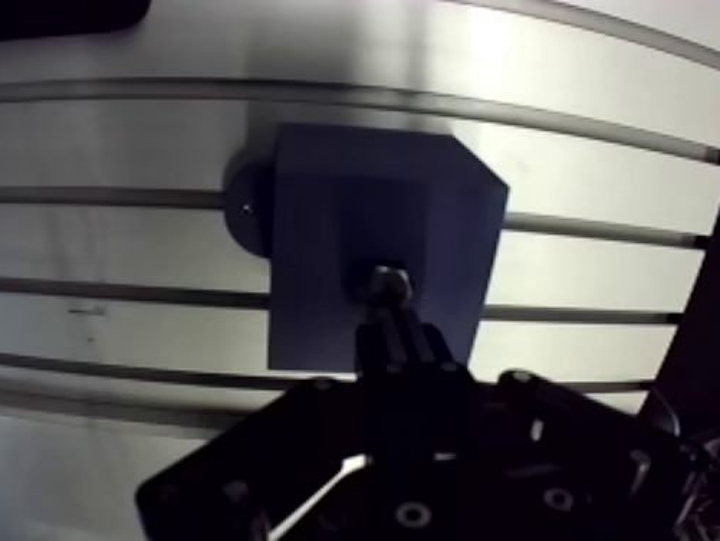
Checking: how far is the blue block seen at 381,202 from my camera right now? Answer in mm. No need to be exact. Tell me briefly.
Roughly 170 mm.
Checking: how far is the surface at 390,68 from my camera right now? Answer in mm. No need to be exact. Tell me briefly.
Roughly 217 mm.
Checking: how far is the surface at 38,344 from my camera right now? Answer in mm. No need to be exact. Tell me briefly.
Roughly 259 mm.
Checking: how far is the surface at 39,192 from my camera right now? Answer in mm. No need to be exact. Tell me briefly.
Roughly 229 mm.
